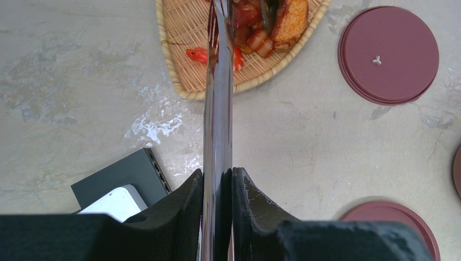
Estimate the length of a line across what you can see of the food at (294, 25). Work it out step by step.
True size: about 3.7 cm
Opposite edges: (277, 20), (305, 29)
Apparent size = sqrt((305 - 277)^2 + (29 - 20)^2) = 29 px
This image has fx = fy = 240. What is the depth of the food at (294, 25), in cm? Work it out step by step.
Distance = focal length * true size / apparent size = 240 * 3.7 / 29 = 30.6 cm
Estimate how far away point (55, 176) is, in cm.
30.8
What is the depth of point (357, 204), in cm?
31.8
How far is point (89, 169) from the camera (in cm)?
31.1
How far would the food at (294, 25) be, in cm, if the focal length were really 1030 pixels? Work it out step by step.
Distance = focal length * true size / apparent size = 1030 * 3.7 / 29 = 131.4 cm
